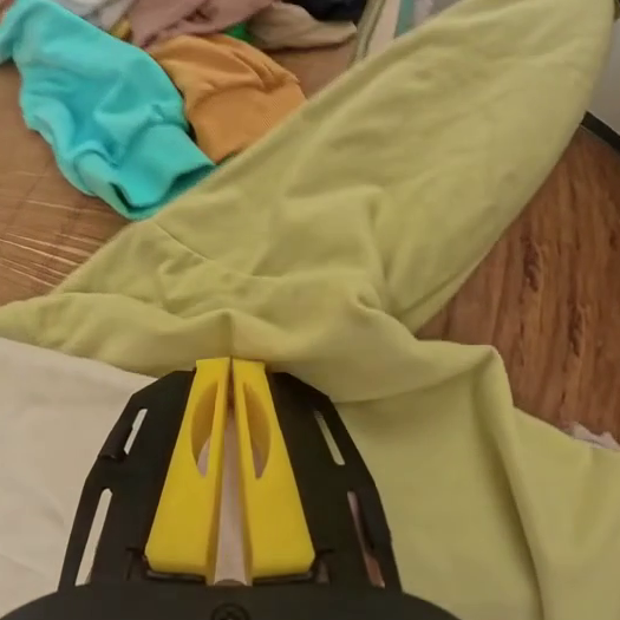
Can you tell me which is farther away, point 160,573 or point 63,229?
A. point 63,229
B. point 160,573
A
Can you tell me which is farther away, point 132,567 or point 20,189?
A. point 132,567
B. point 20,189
B
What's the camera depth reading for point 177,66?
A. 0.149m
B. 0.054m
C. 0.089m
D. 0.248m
D
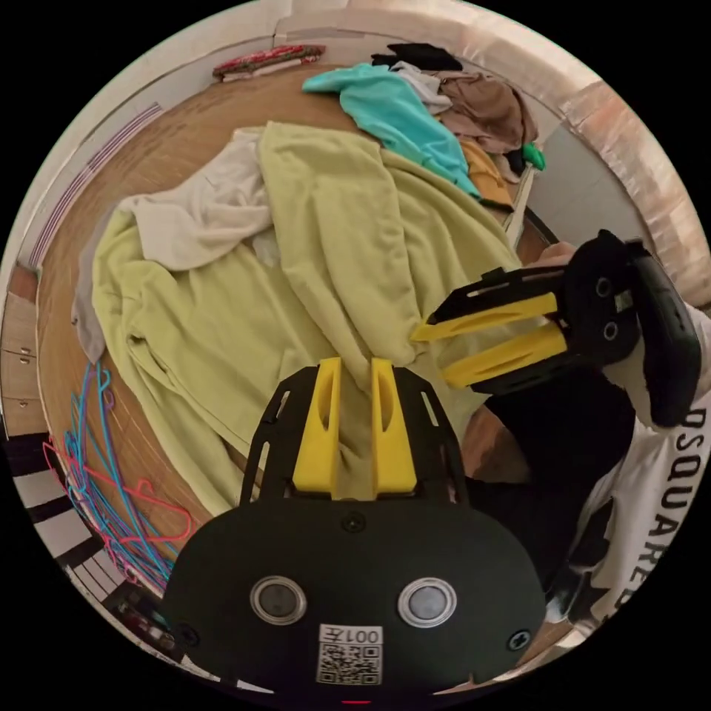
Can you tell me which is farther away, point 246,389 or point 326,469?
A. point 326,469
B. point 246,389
B
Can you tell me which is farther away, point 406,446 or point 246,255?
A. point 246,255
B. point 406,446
A
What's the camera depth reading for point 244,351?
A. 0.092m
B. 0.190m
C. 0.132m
B
